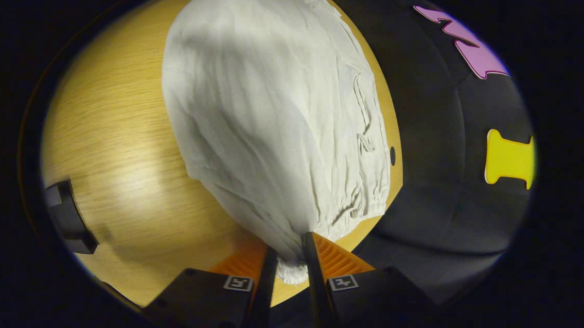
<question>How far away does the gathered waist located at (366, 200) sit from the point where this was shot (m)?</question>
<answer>Roughly 0.225 m.</answer>
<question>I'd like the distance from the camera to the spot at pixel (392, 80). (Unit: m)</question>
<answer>About 0.418 m from the camera.</answer>
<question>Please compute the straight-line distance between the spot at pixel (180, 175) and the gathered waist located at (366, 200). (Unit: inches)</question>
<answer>Estimated: 9.3 in.</answer>
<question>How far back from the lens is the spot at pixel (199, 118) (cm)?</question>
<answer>That's 10.1 cm.</answer>
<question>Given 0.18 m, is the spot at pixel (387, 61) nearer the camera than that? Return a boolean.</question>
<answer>false</answer>
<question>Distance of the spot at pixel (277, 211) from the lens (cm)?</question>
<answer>I'd say 13.2 cm.</answer>
